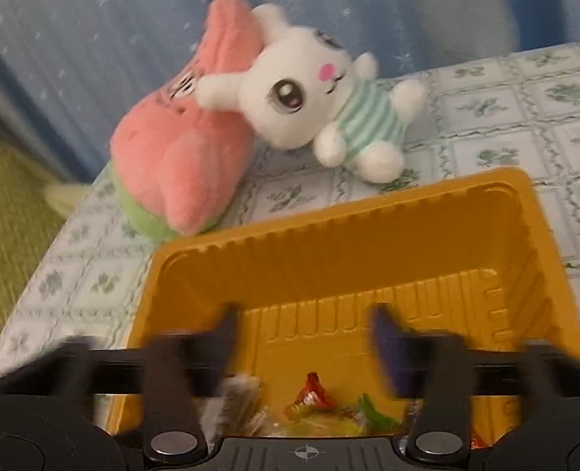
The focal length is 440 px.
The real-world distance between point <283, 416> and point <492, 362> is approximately 212 millimeters.
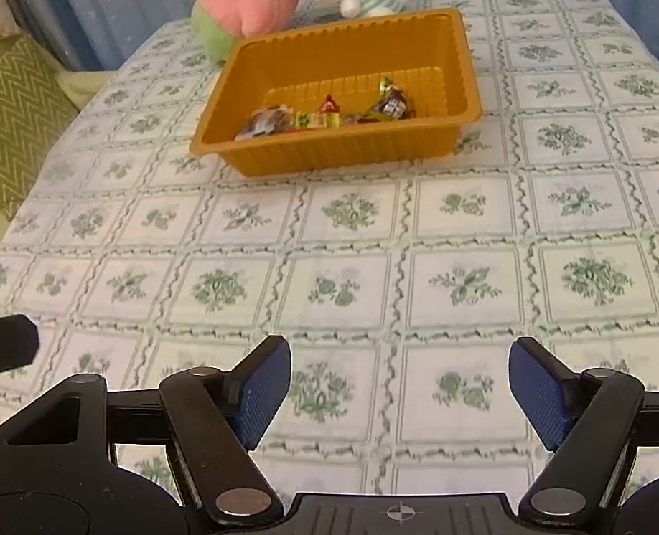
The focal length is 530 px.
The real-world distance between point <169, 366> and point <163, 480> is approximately 115 millimeters.
